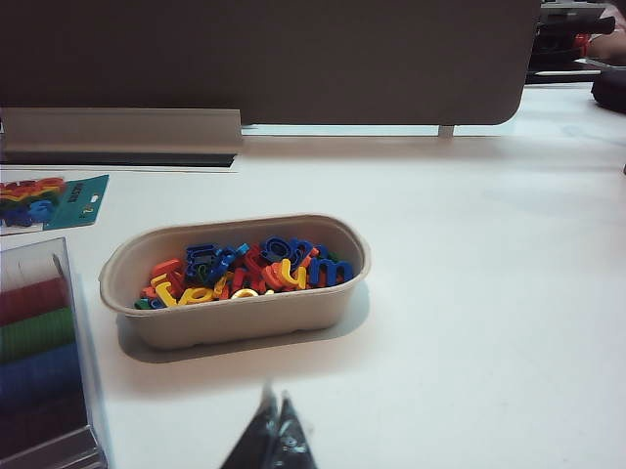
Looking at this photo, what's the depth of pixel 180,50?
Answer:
About 64.9 cm
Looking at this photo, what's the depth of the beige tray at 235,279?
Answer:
About 33.6 cm
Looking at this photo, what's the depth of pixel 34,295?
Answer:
About 30.6 cm
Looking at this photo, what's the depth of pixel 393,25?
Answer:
About 62.1 cm
